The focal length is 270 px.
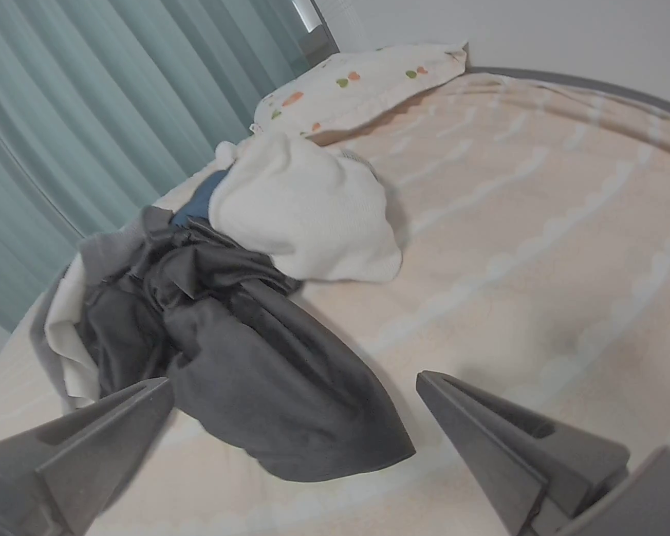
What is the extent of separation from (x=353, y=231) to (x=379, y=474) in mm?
151

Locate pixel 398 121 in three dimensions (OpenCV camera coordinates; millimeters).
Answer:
(114, -244, 413)

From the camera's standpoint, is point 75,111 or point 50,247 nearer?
point 75,111

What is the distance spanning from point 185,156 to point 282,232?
1.331 m

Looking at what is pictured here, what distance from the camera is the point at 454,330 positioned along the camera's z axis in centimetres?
16.1

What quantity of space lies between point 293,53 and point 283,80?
151 mm

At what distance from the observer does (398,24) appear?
1.543ft

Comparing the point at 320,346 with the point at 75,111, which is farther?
the point at 75,111

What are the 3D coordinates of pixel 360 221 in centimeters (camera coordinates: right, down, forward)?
(1.9, -3.4, 19.3)

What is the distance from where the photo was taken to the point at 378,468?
0.115m

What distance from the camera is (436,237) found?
0.714 feet

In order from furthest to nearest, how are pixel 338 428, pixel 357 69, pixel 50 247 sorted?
pixel 50 247
pixel 357 69
pixel 338 428

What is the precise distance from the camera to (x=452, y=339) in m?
0.158

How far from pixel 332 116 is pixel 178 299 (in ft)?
1.253

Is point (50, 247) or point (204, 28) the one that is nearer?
point (204, 28)

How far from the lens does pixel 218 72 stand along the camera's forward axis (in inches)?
39.35

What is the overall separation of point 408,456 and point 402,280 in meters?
0.120

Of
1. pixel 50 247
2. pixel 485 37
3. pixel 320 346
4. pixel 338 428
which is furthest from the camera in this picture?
pixel 50 247

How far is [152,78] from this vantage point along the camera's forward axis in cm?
88.7

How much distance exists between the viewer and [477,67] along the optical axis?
1.263ft

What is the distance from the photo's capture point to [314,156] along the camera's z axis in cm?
22.0

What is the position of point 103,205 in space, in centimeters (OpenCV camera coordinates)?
(-131.3, -34.2, 113.8)

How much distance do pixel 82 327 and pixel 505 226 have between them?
410mm
